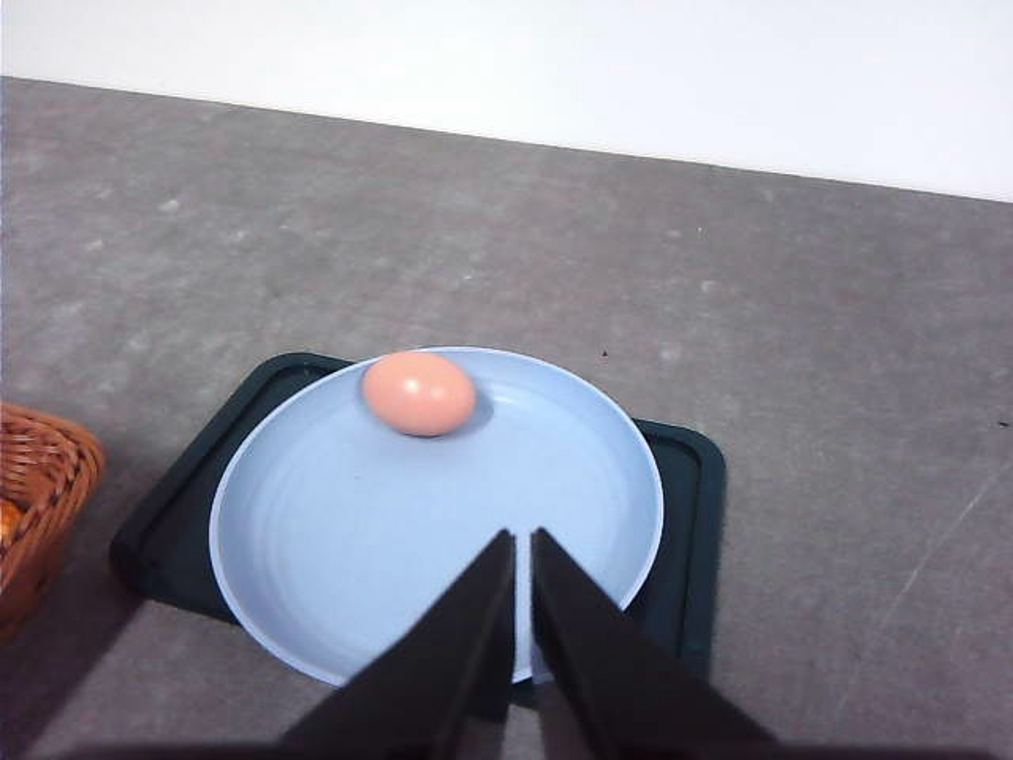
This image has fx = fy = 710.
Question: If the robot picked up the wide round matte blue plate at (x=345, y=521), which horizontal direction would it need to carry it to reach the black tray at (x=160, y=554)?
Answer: left

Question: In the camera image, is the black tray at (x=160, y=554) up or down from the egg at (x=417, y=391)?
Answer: down

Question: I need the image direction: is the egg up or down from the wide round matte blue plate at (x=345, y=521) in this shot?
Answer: up

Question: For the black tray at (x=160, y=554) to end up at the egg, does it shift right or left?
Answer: right

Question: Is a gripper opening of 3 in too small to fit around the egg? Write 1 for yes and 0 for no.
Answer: 0

